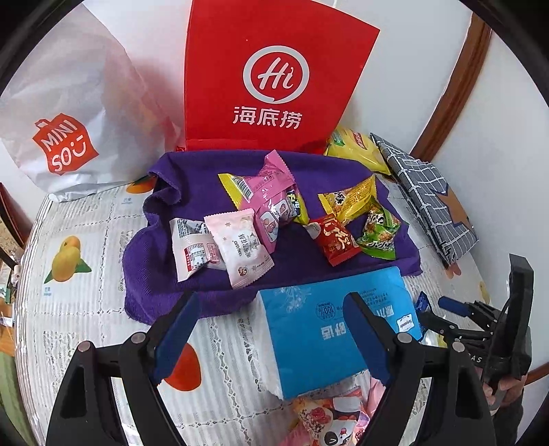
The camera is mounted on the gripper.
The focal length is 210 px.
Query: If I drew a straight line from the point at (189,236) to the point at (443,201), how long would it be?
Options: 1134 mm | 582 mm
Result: 582 mm
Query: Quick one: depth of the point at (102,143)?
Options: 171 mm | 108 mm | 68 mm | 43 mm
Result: 171 mm
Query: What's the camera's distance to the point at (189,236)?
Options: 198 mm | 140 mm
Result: 198 mm
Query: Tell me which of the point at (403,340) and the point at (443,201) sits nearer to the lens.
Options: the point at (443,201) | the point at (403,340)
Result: the point at (403,340)
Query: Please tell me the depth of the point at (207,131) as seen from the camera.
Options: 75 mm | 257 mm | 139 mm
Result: 257 mm
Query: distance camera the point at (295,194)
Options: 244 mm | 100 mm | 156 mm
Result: 244 mm
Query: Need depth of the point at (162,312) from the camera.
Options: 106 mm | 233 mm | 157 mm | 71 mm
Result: 157 mm
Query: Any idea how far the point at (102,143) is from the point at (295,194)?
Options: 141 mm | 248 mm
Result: 248 mm
